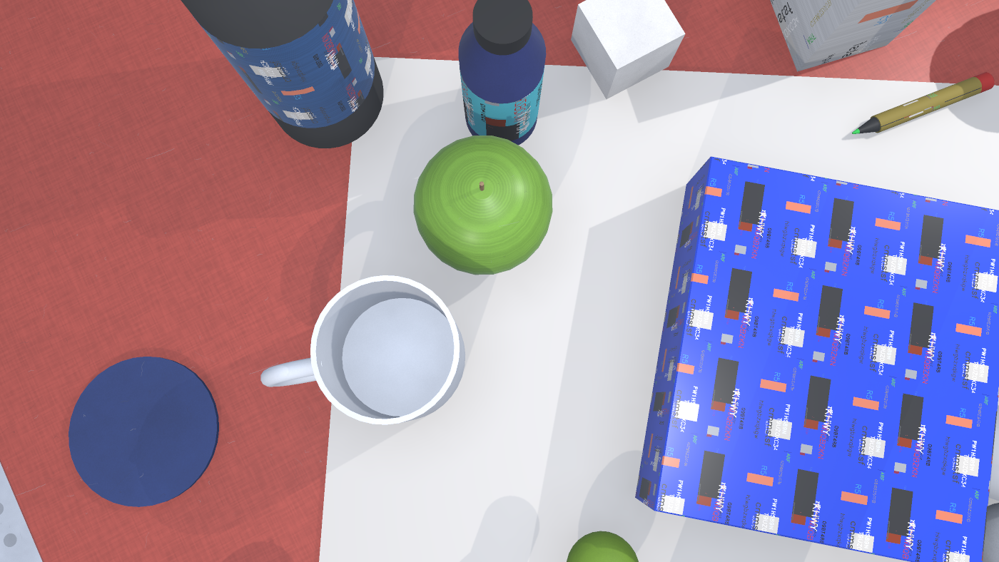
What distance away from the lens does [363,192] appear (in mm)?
520

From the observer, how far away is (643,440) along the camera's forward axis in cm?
49.6

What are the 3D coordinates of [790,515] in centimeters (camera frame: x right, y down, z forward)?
(15.8, 12.7, 43.0)

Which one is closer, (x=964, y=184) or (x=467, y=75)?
(x=467, y=75)

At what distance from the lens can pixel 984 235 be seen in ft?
1.487

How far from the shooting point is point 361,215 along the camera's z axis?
0.518m

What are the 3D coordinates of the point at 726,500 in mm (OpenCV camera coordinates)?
(124, 120, 431)

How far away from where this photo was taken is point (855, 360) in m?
0.442

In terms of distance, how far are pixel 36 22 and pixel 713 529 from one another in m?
0.560

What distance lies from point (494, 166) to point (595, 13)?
0.412ft

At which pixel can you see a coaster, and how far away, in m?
(143, 431), 0.495 m

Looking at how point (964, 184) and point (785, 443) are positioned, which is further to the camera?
point (964, 184)

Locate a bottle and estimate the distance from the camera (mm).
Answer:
(501, 70), 415 mm

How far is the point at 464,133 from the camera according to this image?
526 millimetres

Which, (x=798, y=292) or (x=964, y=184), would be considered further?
(x=964, y=184)

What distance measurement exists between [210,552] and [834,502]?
1.210 ft

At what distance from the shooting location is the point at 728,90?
1.743 ft

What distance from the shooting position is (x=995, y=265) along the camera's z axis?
17.74 inches

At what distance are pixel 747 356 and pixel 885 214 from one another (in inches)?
4.61
